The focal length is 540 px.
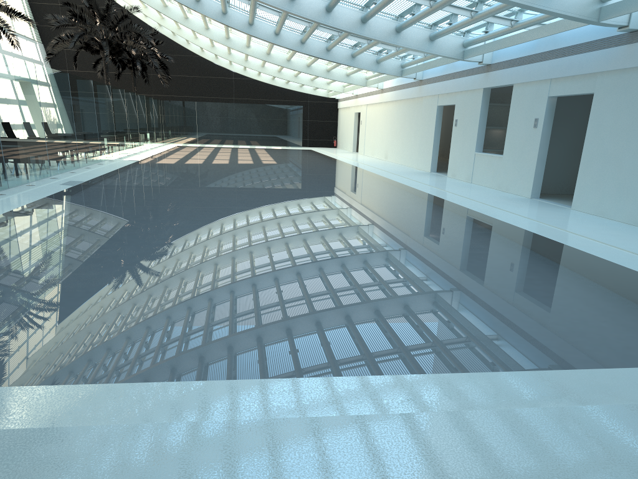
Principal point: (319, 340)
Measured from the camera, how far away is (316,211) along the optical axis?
10.3 metres

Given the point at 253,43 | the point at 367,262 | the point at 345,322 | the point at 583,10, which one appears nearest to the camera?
the point at 345,322

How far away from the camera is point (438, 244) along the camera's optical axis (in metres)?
7.75

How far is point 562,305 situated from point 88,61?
1520 inches

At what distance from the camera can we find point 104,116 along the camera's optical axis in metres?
20.1

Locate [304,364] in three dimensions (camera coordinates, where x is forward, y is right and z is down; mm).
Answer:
(3729, -96, 164)

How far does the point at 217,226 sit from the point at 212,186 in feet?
18.9

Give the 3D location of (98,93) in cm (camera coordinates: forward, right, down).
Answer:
(1921, -781, -874)

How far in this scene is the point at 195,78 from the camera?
3618 centimetres

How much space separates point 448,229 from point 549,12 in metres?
4.13

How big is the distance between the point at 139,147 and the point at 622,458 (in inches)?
1114

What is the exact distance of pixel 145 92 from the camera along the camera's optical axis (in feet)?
118

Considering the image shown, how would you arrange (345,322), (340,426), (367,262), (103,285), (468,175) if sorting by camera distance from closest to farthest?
1. (340,426)
2. (345,322)
3. (103,285)
4. (367,262)
5. (468,175)

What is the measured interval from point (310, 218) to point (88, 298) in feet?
17.4

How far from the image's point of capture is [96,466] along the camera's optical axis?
2485mm

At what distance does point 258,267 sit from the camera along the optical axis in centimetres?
618

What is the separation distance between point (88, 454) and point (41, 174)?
43.5 feet

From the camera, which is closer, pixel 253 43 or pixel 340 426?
pixel 340 426

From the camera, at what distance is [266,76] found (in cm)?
3626

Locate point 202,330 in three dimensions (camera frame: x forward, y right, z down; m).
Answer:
(4.28, -0.92, -0.08)

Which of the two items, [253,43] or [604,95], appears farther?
[253,43]

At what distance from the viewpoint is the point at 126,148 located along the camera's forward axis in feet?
78.6
